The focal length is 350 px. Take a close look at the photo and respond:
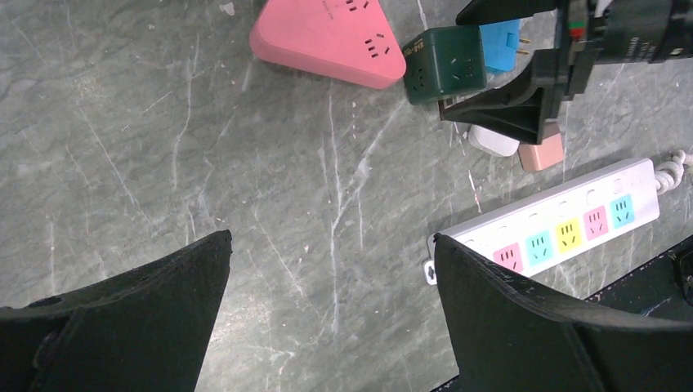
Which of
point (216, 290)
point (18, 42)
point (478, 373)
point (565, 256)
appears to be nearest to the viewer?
point (478, 373)

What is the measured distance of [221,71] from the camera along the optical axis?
0.994 feet

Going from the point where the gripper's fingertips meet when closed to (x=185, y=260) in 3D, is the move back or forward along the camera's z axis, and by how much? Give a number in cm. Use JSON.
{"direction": "back", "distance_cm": 4.2}

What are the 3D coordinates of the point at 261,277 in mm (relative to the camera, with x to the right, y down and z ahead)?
(-78, 74, 328)

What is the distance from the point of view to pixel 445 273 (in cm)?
13.0

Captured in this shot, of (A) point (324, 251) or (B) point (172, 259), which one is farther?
(A) point (324, 251)

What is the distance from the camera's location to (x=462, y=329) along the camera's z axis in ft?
0.36

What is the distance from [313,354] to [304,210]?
0.14 metres

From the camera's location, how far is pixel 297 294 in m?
0.34

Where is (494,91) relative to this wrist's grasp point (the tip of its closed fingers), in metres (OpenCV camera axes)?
(0.113, -0.093, 0.101)

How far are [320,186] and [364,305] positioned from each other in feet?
0.43

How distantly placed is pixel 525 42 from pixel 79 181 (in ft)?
1.50

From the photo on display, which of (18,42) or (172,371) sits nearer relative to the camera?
(172,371)

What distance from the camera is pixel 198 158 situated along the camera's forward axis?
0.30 metres

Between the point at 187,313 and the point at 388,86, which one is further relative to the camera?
the point at 388,86

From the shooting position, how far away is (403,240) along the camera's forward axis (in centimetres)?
36.6

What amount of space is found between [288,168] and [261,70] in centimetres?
9.0

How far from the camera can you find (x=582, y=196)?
392mm

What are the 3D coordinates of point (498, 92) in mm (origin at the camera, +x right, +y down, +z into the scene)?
(107, -74, 247)

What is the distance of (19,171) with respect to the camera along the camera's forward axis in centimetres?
26.8

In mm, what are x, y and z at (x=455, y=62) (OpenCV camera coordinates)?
(95, -117, 303)

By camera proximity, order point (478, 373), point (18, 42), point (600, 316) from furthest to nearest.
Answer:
point (18, 42)
point (478, 373)
point (600, 316)

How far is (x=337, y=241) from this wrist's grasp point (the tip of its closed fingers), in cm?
19.8

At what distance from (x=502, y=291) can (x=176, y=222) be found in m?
0.28

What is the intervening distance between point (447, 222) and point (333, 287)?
0.14 metres

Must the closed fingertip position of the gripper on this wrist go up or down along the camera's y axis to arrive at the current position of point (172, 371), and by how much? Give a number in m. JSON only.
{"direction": "down", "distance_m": 0.032}

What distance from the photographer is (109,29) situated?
0.28 metres
